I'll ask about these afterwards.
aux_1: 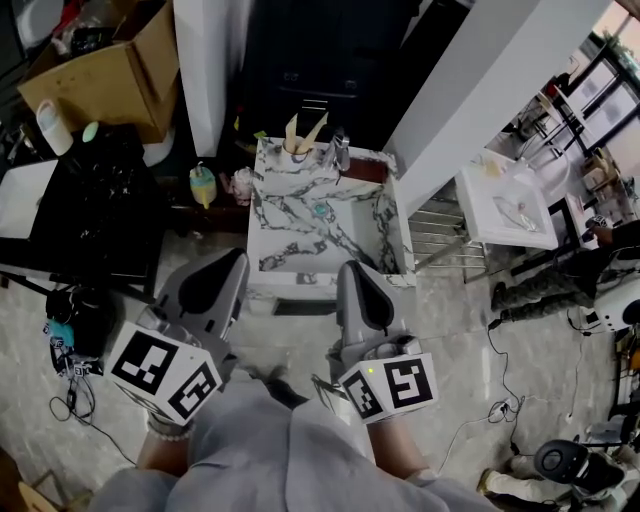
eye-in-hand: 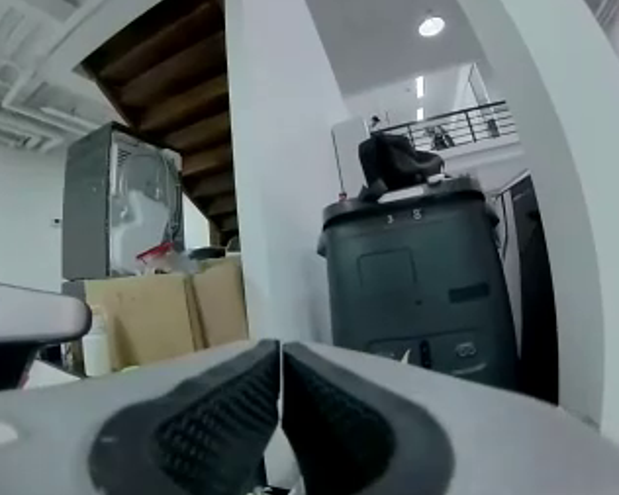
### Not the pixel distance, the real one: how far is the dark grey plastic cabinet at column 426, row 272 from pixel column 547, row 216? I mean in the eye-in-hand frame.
1.2 ft.

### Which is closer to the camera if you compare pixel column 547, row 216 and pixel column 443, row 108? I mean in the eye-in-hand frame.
Pixel column 547, row 216.

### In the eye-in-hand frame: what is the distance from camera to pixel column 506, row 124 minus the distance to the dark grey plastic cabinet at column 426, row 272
13.8 ft.

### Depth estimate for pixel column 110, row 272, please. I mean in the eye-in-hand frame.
4.1 ft.

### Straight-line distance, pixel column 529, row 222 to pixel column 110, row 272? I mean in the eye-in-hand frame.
5.9 ft.

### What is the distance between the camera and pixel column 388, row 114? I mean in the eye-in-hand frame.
20.0 ft.

